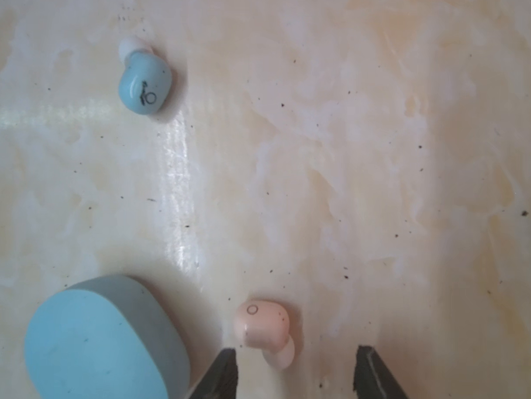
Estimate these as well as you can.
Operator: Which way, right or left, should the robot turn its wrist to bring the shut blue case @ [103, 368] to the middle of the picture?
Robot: left
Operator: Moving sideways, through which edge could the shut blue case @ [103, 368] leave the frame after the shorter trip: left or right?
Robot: left
